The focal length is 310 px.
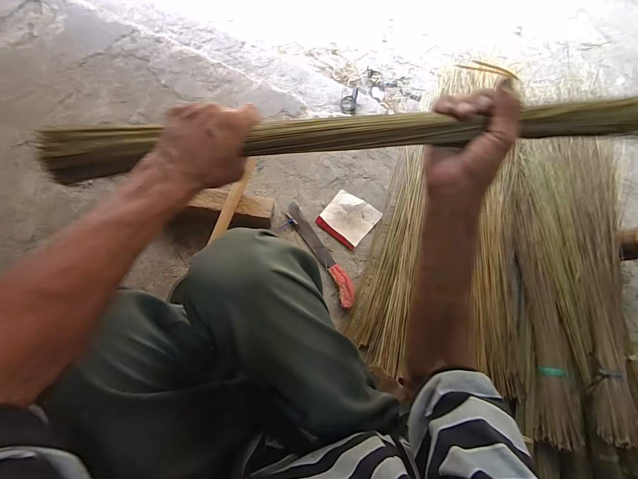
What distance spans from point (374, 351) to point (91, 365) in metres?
0.581

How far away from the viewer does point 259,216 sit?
29.12 inches

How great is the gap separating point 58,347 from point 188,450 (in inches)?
8.36

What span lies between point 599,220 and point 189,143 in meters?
0.957

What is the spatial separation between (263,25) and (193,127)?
1485 mm

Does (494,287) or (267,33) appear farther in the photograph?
(267,33)

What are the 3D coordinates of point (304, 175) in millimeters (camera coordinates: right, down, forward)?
(-42, -182, 866)

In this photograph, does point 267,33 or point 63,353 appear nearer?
point 63,353

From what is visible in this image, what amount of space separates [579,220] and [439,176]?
699 mm

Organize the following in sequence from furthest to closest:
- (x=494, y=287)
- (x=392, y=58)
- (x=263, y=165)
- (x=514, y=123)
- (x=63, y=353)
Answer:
1. (x=392, y=58)
2. (x=263, y=165)
3. (x=494, y=287)
4. (x=514, y=123)
5. (x=63, y=353)

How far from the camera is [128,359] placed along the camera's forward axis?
31.8cm

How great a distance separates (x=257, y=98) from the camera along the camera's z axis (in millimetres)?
902

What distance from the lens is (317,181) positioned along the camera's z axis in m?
0.858

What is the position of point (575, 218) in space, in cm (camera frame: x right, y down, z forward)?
(65.7, -5.3, 78.3)

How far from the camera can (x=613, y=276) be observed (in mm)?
722

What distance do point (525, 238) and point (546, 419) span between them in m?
0.424

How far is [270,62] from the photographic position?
1131mm

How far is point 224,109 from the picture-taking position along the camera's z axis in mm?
335

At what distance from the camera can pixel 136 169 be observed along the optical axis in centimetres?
31.6

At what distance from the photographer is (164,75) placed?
0.891m

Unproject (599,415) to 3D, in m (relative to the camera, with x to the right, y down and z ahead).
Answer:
(0.597, 0.374, 0.651)

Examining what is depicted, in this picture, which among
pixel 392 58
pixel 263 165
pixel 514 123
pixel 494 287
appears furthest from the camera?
pixel 392 58

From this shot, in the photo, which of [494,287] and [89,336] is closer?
[89,336]
